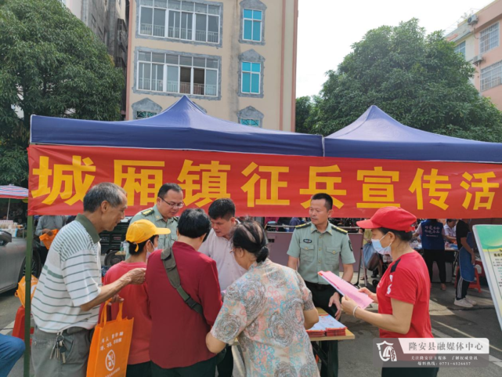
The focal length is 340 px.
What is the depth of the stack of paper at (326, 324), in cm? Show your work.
Opposite edges: (306, 330), (346, 328)
Real span ≈ 29.1 cm
Span in the image = sqrt((346 - 306)^2 + (330 - 328)^2) = 40 px
Depth = focal length * real span / span in the image = 340 * 29.1 / 40 = 247.3 cm
